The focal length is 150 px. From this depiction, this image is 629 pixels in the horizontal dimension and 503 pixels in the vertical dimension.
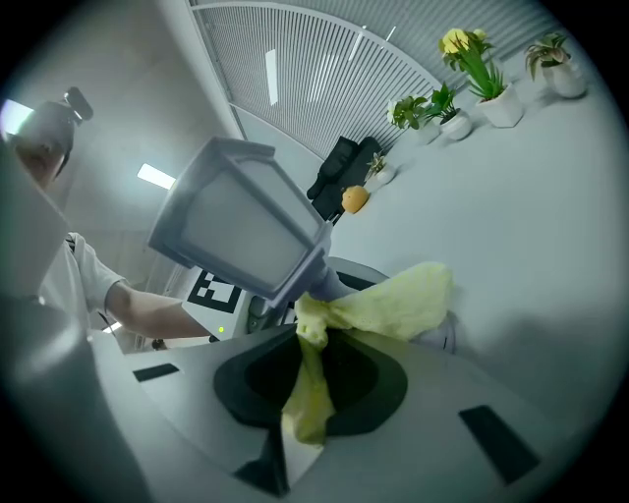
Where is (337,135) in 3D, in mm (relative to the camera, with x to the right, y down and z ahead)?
(182, -849, 926)

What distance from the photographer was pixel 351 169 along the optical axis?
910 millimetres

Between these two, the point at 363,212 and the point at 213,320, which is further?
the point at 363,212

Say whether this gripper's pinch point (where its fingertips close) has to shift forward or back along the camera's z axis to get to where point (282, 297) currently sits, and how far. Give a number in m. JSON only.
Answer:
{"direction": "back", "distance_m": 0.051}

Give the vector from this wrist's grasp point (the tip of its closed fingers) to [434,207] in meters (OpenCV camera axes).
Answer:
(0.176, -0.112, 0.061)

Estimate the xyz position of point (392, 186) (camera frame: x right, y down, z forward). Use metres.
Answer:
(0.213, -0.171, 0.351)

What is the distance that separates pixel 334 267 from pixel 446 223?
0.143 meters

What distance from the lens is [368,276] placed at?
0.141 m

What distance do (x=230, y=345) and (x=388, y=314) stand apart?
0.341ft

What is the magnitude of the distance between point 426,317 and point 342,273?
0.085m

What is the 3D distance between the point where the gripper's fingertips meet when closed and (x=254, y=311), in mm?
53

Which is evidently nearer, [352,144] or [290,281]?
[290,281]

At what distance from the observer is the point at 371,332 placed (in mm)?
88

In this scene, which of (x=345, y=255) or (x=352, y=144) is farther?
(x=352, y=144)

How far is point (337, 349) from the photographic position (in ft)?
0.280

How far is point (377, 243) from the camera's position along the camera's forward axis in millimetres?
253

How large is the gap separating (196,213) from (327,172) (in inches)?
44.66

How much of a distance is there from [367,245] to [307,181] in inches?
78.28

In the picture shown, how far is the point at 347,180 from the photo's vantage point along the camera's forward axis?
0.970 m

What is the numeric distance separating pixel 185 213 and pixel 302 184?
240.2cm

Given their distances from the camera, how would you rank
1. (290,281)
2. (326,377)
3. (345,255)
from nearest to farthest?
(290,281) → (326,377) → (345,255)

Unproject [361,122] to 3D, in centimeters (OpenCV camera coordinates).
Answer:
(29.2, -77.5, 71.1)

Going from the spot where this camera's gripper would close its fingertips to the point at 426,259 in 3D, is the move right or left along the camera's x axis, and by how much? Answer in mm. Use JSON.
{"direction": "right", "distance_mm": 131}

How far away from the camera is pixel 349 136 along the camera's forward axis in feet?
2.863

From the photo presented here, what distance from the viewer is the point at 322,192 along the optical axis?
154.2 cm

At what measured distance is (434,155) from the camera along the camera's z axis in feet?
0.759

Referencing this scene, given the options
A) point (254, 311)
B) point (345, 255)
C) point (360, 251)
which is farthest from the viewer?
point (345, 255)
